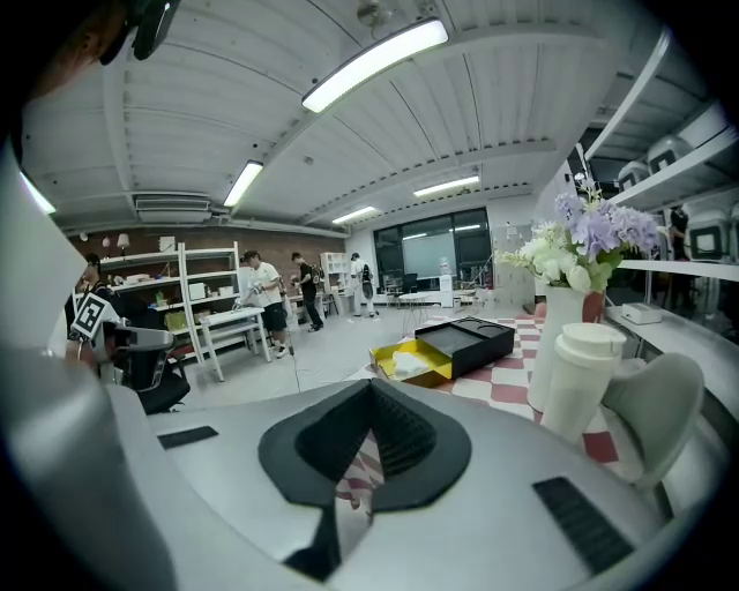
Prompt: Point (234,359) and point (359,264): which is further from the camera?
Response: point (359,264)

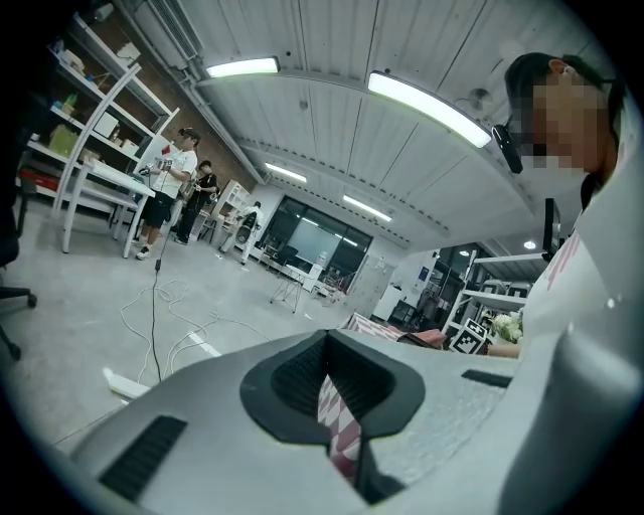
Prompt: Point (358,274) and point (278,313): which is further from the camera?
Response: point (358,274)

